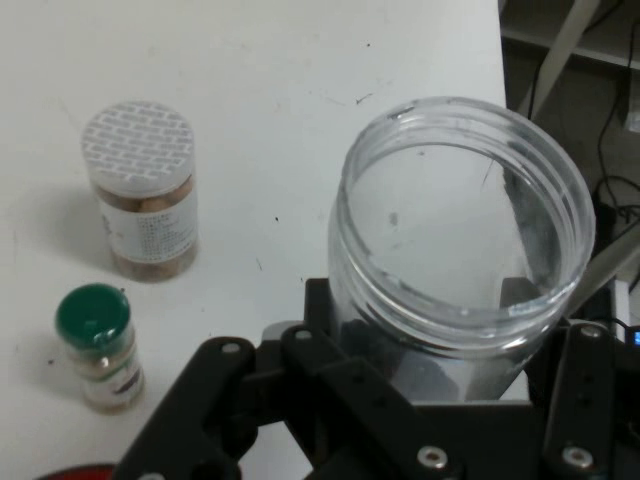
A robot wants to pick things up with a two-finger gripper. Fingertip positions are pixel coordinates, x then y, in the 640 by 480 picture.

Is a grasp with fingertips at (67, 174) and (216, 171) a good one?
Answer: Yes

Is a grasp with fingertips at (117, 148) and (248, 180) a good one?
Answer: No

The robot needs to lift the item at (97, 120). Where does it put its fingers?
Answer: [[71, 182], [212, 165]]

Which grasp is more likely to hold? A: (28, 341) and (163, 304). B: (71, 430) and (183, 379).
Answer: A

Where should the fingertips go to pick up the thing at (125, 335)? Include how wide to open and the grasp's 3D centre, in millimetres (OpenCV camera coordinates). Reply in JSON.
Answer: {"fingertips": [[46, 363], [155, 318]], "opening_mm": 60, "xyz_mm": [-121, 56, 339]}

